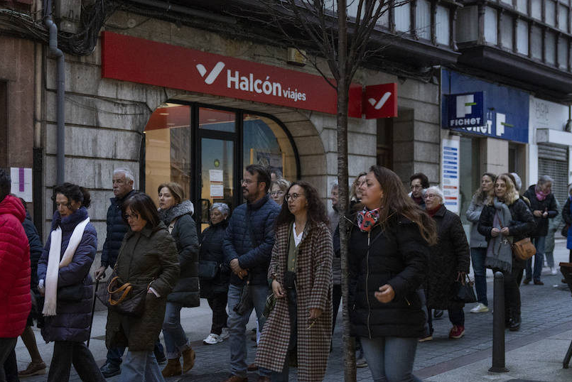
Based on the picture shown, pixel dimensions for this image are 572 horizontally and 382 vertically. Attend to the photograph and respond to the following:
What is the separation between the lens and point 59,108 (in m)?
11.4

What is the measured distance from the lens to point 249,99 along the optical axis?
46.5 feet

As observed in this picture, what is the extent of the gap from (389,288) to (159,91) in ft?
28.1

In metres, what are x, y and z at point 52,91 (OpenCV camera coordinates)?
(-3.14, -1.33, 11.47)

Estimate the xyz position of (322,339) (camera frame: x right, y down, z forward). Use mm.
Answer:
(273, 1093, 6240)

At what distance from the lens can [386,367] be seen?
508cm

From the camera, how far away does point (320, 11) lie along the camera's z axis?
19.2 ft

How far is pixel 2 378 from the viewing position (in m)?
5.02

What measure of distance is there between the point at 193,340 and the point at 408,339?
5305 mm

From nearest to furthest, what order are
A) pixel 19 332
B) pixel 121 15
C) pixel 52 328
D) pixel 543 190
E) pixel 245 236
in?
pixel 19 332 < pixel 52 328 < pixel 245 236 < pixel 121 15 < pixel 543 190

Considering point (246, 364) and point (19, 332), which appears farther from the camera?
point (246, 364)

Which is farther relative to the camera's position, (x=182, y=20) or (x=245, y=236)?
(x=182, y=20)

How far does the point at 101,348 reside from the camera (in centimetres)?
936

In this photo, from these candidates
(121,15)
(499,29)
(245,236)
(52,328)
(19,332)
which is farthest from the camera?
(499,29)

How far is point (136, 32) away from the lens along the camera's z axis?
12471 millimetres

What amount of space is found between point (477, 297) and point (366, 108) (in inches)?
232

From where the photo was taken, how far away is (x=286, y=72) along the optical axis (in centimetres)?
1500

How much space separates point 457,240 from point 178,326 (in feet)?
10.3

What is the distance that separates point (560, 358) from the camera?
27.0 feet

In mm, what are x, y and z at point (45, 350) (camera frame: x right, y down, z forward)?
(-2632, 1747, 9206)

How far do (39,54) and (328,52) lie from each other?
6.49 m

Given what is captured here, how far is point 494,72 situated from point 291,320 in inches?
638

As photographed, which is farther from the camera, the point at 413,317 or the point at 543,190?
the point at 543,190
